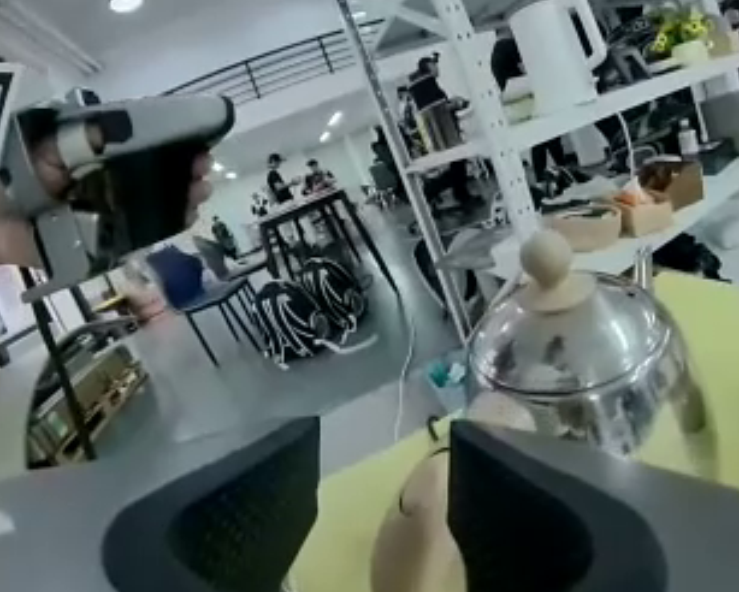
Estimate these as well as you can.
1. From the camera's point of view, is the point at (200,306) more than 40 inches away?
yes
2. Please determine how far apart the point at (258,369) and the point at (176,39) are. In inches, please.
Around 256.1 inches.
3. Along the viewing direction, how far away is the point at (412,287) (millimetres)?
It's about 2345 millimetres away.
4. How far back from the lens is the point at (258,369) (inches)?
It's 85.0 inches away.
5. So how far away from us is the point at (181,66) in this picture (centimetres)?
540.9 centimetres or so.
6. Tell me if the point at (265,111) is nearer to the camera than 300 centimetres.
no
